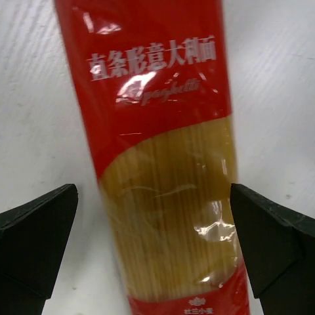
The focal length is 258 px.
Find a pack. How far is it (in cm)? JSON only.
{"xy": [160, 98], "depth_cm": 12.3}
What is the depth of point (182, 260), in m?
0.15
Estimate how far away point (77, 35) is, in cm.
11.4
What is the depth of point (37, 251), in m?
0.10
